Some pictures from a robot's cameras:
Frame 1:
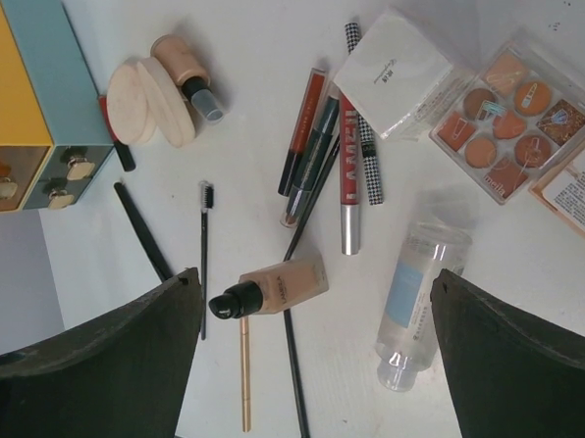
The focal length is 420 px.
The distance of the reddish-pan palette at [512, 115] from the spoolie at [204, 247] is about 13 inches.
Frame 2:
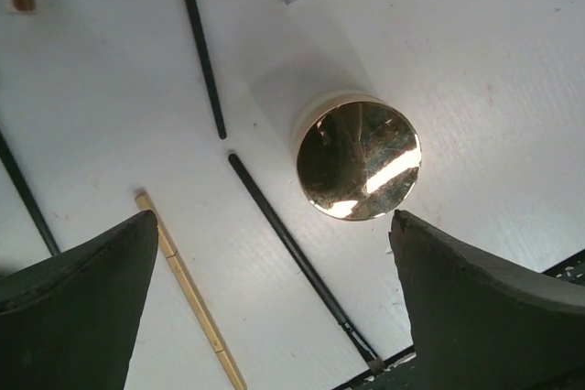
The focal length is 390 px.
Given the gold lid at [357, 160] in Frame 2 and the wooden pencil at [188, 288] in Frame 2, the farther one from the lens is the wooden pencil.
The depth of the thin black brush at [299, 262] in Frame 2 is 9 inches.
